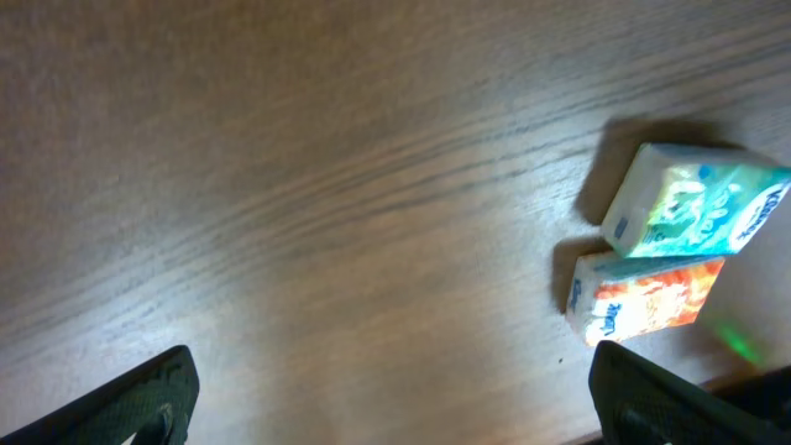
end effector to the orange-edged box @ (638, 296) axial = 10 centimeters
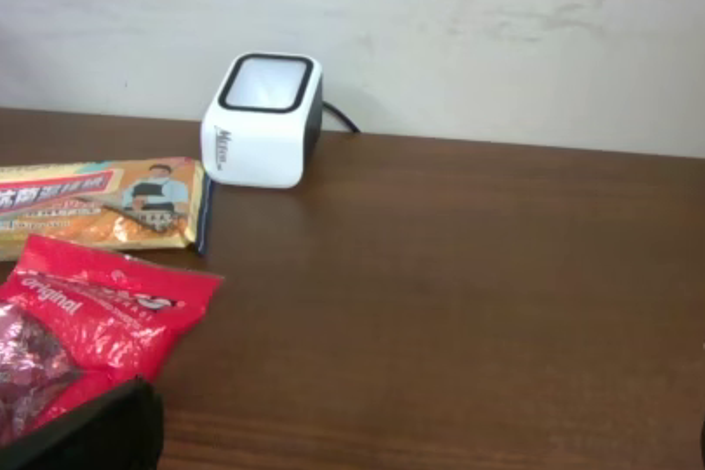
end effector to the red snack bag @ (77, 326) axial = 16 centimeters
